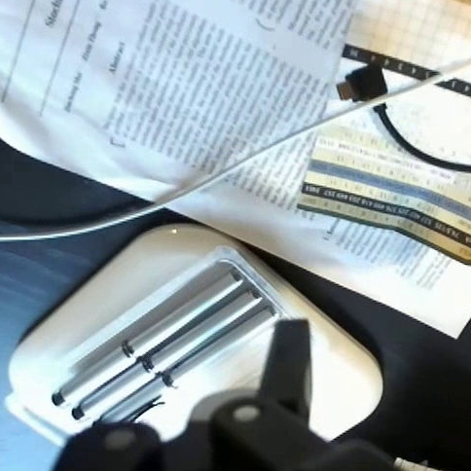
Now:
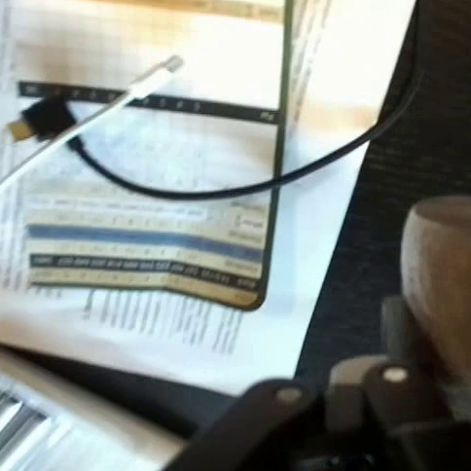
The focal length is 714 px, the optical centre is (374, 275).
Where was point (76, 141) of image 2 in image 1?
[381, 105]
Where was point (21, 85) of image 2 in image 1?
[346, 47]
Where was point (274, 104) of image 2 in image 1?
out of view
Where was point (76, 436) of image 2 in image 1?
hidden
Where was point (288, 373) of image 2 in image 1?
out of view
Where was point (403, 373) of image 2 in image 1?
on the gripper
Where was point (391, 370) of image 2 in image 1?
on the gripper
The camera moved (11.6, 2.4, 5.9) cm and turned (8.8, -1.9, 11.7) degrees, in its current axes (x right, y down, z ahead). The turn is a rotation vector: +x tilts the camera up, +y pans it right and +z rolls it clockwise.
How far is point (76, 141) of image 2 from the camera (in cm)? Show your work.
Same point in image 1: (381, 105)
Lens distortion: small
With the camera's turn undone = (381, 105) rotated by (-8.8, 1.9, -11.7) degrees = (381, 217)
Disparity in x = 381 − 76 = 305 px
Pixels from centre = 381 − 374 = 7 px
Depth = (focal length × move right − pixels from centre × move ahead) / disparity = (714 × 11.6 − 7 × 5.9) / 305 = (8282.4 − 41.3) / 305 = 8241.1 / 305 = 27.0 cm
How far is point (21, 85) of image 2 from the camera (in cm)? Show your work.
Same point in image 1: (346, 47)
Lens distortion: small
With the camera's turn undone = (346, 47) rotated by (-8.8, 1.9, -11.7) degrees = (337, 170)
Disparity in x = 337 − 21 = 316 px
Pixels from centre = 337 − 374 = -37 px
Depth = (focal length × move right − pixels from centre × move ahead) / disparity = (714 × 11.6 − (-37) × 5.9) / 316 = (8282.4 − (-218.3)) / 316 = 8500.7 / 316 = 26.9 cm
